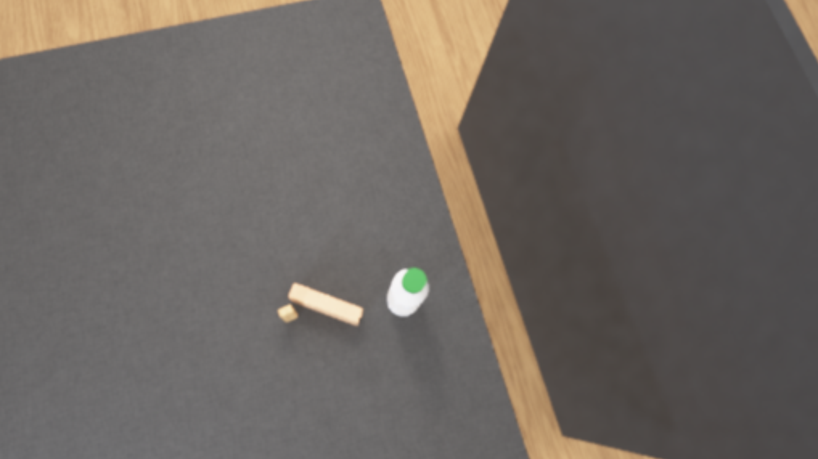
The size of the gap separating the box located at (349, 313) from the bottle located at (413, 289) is 4.0 centimetres.
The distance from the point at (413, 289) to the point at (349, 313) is 13.4 centimetres.
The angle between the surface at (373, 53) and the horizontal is 0°.
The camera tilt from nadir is 18°.
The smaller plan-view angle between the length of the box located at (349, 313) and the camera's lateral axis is 19°.
